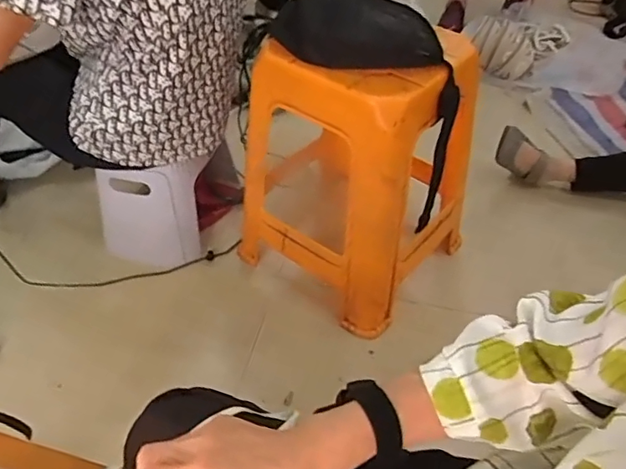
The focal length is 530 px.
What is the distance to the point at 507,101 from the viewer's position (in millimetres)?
1634

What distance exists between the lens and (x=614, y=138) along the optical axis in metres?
1.507

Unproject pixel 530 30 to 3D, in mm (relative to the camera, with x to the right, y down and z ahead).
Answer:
(721, -676, 1751)

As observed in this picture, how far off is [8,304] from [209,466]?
872mm

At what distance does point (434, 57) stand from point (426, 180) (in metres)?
0.426

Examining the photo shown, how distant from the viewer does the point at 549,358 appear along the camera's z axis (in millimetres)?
379

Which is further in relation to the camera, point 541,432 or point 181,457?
point 541,432

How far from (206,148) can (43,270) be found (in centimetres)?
49.4

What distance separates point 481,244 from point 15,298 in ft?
3.272

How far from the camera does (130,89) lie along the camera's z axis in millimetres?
863

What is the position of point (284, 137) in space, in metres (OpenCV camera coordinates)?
(-0.074, -0.247, 1.346)

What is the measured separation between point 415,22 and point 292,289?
1.948 feet

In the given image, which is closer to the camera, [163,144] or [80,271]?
[163,144]

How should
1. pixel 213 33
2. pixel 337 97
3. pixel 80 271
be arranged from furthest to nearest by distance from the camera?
pixel 80 271
pixel 213 33
pixel 337 97

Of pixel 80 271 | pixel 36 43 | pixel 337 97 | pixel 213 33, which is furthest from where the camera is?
pixel 80 271

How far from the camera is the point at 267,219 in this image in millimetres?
1054

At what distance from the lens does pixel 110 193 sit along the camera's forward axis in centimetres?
107.4

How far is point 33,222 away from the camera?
127.2 cm

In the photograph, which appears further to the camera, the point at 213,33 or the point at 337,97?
the point at 213,33

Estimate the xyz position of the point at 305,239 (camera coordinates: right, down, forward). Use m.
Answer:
(-0.013, 0.010, 1.000)

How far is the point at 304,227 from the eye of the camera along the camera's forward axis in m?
1.300

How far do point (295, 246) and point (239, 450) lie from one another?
2.186 ft

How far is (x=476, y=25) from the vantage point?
76.84 inches
